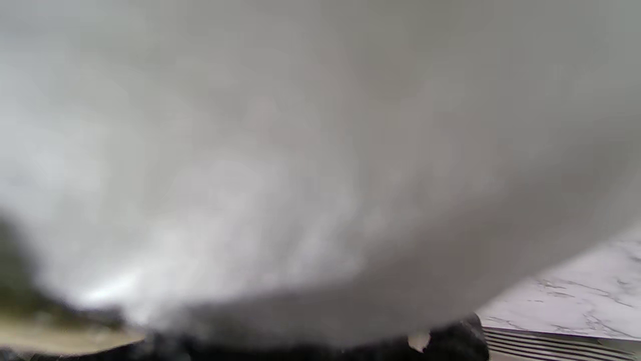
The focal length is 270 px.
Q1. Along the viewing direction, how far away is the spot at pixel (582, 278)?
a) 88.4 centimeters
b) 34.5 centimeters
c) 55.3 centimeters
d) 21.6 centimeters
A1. d

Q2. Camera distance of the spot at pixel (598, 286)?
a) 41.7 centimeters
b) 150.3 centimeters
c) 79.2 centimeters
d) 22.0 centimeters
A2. d

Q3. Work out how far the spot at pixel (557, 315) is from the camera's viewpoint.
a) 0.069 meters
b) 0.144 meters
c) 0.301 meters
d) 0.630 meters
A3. c

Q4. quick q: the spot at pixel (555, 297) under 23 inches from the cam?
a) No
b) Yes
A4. b

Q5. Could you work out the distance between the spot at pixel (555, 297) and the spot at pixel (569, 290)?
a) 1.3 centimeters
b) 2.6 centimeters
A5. b

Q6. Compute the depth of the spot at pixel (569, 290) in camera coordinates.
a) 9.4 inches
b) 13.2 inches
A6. a

